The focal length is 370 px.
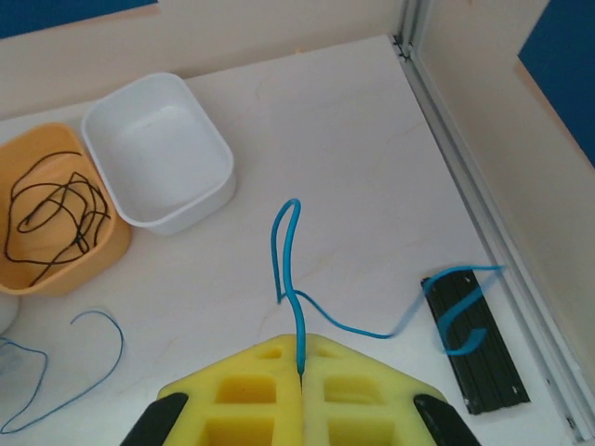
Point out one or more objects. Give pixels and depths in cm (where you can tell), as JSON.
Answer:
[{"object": "table", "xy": [353, 140], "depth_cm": 54.7}, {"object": "light blue cable", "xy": [287, 243]}, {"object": "black strip", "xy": [479, 367], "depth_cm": 39.0}]

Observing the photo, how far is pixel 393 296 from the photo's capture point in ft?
1.470

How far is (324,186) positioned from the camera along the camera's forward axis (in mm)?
519

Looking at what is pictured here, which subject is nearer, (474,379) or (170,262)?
(474,379)

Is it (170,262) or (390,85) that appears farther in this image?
(390,85)

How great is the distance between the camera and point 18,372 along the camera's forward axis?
0.450 meters

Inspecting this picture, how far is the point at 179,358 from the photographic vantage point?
44.0cm

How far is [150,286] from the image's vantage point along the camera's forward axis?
48.1 cm

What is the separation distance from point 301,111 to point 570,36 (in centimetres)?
34.3

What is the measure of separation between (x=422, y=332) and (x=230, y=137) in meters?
0.390

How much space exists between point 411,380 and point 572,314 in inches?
18.96

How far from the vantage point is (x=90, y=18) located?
0.521 meters

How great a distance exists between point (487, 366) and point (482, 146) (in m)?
0.310

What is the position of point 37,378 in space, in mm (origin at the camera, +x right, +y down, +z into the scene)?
(-318, 192, 445)

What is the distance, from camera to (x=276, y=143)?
55.7 cm

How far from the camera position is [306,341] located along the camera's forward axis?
84mm

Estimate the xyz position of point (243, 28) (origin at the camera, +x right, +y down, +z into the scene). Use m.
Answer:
(-0.085, -0.316, 0.588)

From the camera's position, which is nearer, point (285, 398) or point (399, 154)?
point (285, 398)
